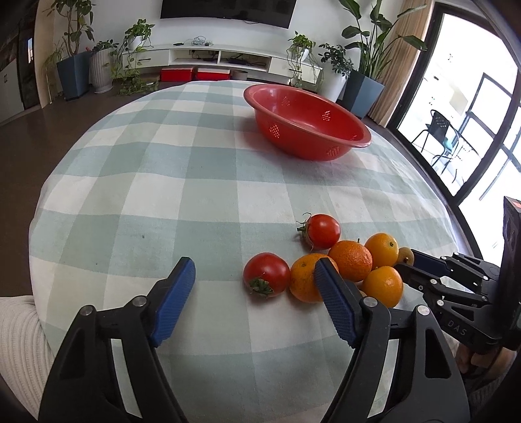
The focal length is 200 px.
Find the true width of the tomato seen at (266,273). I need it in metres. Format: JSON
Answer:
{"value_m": 0.030}
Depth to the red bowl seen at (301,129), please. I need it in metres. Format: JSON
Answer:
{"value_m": 0.193}
